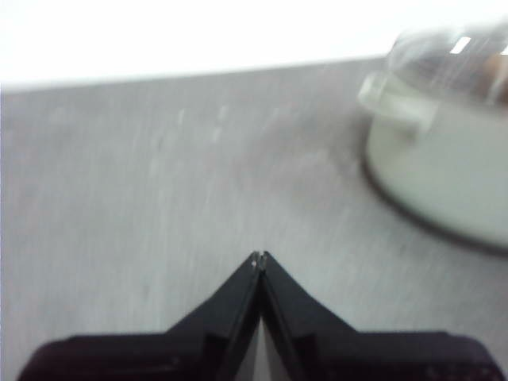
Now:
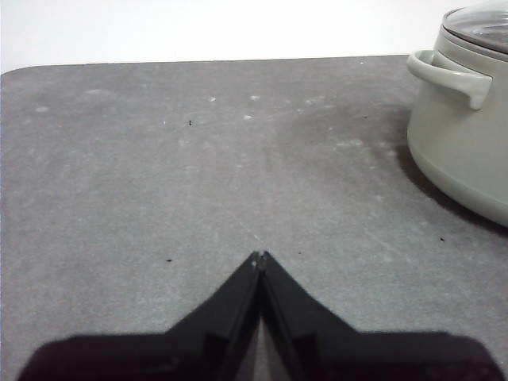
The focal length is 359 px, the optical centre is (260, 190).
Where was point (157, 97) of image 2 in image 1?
[125, 116]
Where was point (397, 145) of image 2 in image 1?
[361, 154]
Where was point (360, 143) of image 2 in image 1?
[327, 154]
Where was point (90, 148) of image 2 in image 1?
[61, 175]
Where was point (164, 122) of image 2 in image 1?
[134, 143]
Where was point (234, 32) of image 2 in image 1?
[198, 45]
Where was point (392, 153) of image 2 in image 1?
[357, 163]
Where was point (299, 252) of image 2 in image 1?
hidden
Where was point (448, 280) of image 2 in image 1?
[409, 286]
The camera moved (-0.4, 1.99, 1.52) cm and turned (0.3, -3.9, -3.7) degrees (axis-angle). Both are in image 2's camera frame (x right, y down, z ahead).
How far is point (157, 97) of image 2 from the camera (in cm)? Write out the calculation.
Same point in image 1: (125, 116)
Lens distortion: small
With the camera's turn undone = (125, 116) rotated by (-0.3, 3.9, 3.7) degrees = (157, 112)
Shift in y = 112 - 97 = 15 px
Pixels from centre = 112 - 190 = -78 px
Depth = (focal length × move down - pixels from centre × move ahead) / shift = (359 × 1.99 - (-78) × 1.52) / 15 = (714.41 - (-118.56)) / 15 = 832.97 / 15 = 55.5 cm
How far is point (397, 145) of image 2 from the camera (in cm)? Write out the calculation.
Same point in image 1: (361, 154)
Lens distortion: small
With the camera's turn undone = (361, 154) rotated by (-0.3, 3.9, 3.7) degrees = (390, 163)
Shift in y = 163 - 145 = 18 px
Pixels from centre = 163 - 190 = -27 px
Depth = (focal length × move down - pixels from centre × move ahead) / shift = (359 × 1.99 - (-27) × 1.52) / 18 = (714.41 - (-41.04)) / 18 = 755.45 / 18 = 42.0 cm
